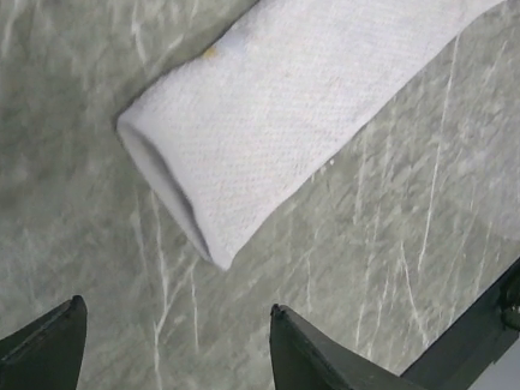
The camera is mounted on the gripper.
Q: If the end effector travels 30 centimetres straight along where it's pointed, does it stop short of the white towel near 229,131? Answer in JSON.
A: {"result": false}
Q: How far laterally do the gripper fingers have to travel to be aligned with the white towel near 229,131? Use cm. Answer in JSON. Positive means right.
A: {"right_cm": 2.4}
